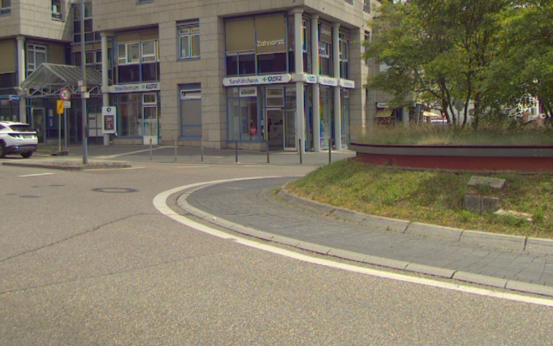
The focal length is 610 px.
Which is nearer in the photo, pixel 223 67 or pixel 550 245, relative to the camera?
pixel 550 245

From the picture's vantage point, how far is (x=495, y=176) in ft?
32.3

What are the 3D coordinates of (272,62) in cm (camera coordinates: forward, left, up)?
(3186, 25, 552)

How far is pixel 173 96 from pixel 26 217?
25106 mm

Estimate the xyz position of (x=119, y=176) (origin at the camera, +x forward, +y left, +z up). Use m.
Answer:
(15.85, 4.13, -0.11)

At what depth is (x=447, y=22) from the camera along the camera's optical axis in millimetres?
13087

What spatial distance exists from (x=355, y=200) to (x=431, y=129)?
3.38 m

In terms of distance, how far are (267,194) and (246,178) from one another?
3.77 meters

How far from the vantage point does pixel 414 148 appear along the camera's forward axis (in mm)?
11228

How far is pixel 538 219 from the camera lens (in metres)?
8.76

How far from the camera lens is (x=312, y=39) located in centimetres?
3267

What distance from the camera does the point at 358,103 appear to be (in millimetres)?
39121

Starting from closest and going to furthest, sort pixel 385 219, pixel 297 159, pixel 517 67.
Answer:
pixel 385 219 → pixel 517 67 → pixel 297 159

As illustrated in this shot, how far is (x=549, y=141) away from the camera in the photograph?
1033cm

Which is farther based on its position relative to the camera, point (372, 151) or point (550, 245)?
point (372, 151)

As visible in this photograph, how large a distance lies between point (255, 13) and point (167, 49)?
17.9 ft

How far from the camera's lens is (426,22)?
1268cm

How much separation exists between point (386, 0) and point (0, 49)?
29017 mm

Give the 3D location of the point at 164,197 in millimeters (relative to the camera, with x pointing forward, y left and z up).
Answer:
(11674, 2172, -461)

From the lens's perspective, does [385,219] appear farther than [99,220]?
Yes

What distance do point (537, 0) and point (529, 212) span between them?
3.81 m

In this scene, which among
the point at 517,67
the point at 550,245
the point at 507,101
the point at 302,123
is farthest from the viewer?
the point at 302,123

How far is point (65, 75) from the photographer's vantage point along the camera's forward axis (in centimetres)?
3397
